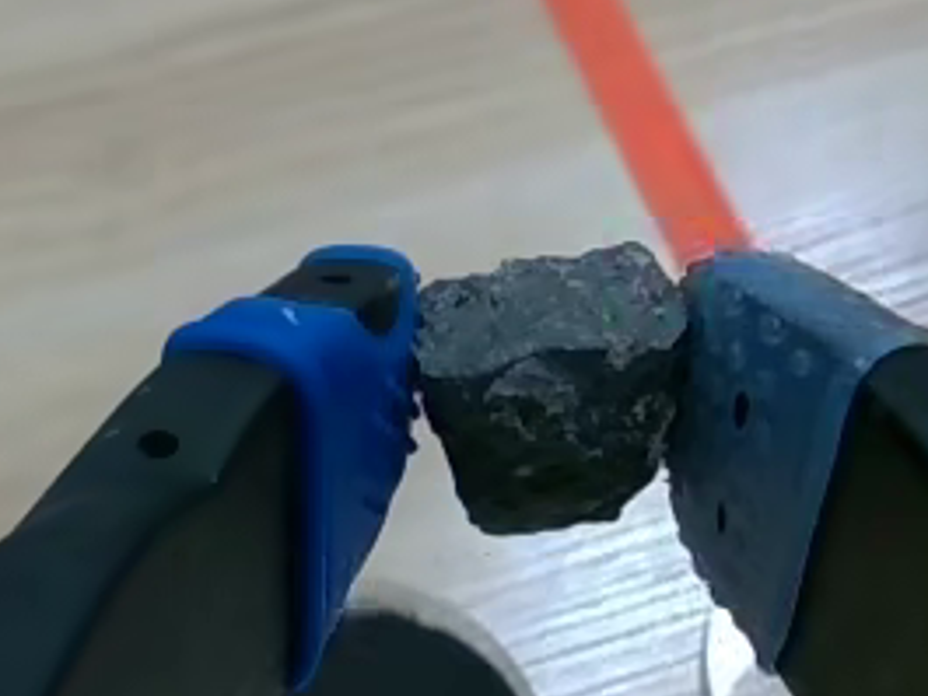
Q: What's the distance to the dark grey mineral from the camera position? No need to be exact. Answer in a sentence.
A: The dark grey mineral appears at a camera distance of 13 centimeters.
